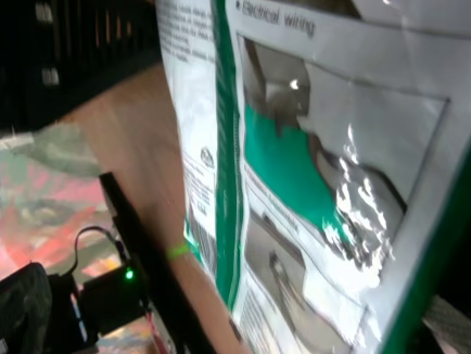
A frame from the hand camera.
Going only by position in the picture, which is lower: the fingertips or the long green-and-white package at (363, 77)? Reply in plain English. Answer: The fingertips are lower in the picture.
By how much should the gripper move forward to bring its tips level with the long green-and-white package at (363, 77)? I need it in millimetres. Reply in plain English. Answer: Looking down the gripper's axis, the fingertips are behind the long green-and-white package at (363, 77) by 8 mm.
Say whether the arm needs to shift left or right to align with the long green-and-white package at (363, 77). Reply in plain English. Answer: For alignment with the long green-and-white package at (363, 77), the direction of travel is right.
